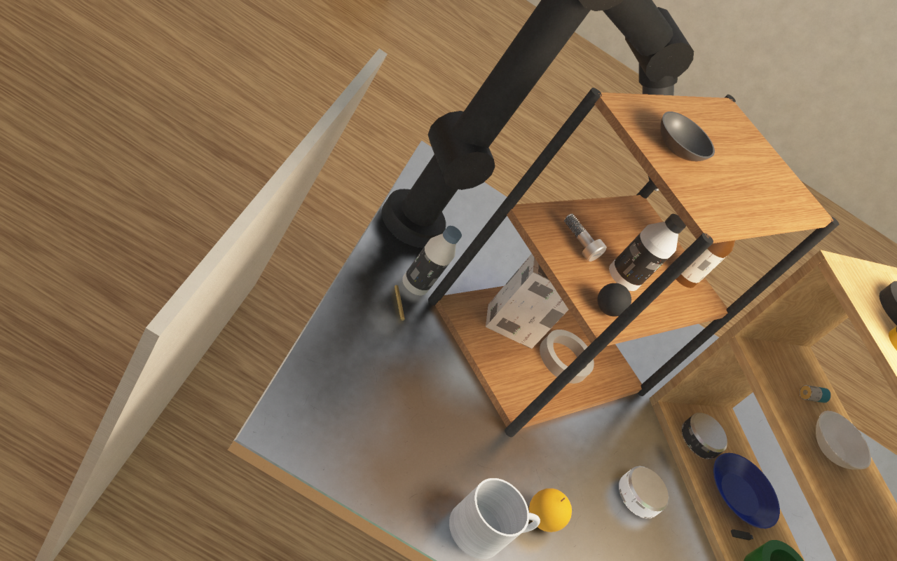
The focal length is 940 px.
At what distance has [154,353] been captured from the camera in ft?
4.098

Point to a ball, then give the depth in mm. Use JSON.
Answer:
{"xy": [614, 299], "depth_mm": 1415}

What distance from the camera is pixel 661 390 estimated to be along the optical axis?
1778 mm

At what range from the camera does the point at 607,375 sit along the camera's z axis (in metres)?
1.760

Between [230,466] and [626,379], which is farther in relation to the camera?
[230,466]

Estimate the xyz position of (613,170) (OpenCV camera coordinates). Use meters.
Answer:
(0.645, -0.429, 3.660)

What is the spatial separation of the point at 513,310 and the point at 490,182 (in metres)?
1.592

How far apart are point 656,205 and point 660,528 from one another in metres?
2.224

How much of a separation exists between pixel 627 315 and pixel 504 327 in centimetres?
36.5

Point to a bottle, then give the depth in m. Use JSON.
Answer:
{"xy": [432, 261], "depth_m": 1.605}

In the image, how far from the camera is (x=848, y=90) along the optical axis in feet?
13.736

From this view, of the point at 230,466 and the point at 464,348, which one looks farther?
the point at 230,466

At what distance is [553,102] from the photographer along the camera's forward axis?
12.382 ft

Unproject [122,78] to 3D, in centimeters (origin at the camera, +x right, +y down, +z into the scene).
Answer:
(-90.8, -56.1, 260.6)

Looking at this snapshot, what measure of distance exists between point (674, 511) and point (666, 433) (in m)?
0.166

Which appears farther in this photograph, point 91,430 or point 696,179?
point 91,430

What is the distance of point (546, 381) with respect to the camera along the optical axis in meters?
1.665

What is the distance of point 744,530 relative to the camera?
1.670m

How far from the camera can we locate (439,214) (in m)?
1.732
